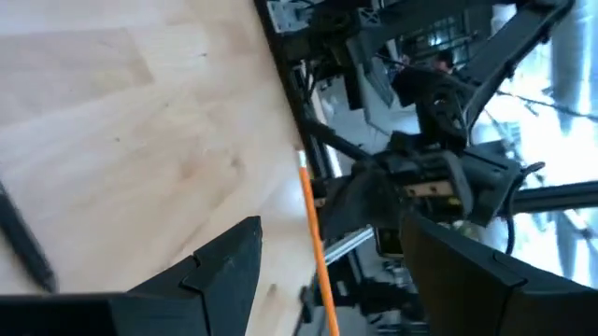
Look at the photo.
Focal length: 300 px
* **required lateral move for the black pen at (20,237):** Left
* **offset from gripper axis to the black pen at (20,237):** 167 millimetres left, then 36 millimetres down
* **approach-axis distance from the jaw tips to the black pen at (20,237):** 47 millimetres
